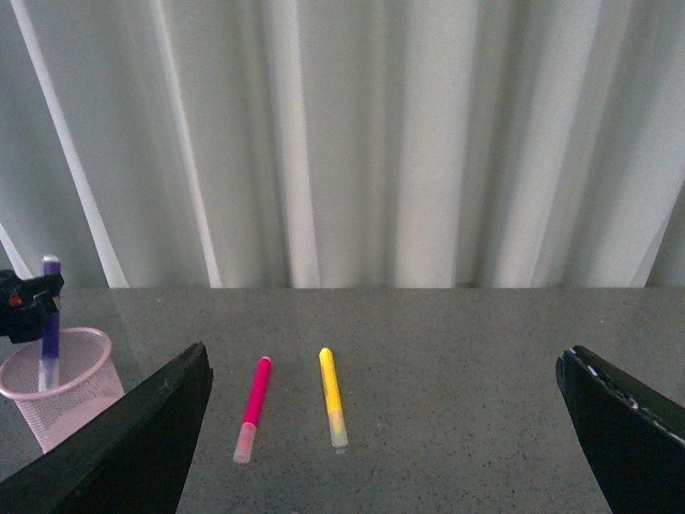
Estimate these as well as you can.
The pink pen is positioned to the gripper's left.
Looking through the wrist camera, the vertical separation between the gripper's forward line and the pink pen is 282 mm down.
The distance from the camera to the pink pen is 426 mm.
